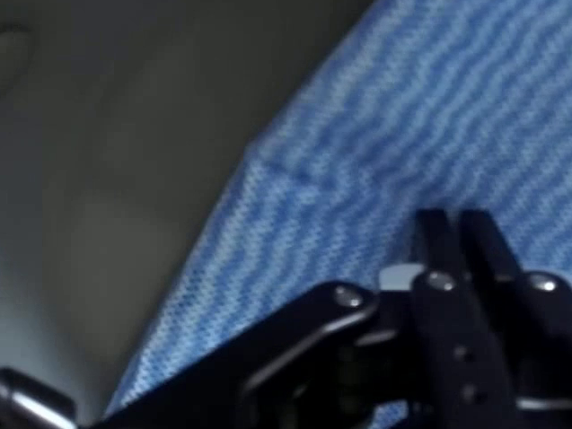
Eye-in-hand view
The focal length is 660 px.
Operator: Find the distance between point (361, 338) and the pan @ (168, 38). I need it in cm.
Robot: Best guess: 8 centimeters.
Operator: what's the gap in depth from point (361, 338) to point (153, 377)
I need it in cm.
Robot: 6 centimeters.
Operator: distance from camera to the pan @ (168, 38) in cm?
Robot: 15 centimeters.
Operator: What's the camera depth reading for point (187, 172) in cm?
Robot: About 16 centimeters from the camera.
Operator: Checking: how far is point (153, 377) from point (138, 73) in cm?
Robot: The distance is about 8 centimeters.
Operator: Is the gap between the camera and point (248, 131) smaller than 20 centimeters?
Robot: yes
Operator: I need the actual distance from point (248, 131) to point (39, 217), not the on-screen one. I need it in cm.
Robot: Around 5 centimeters.
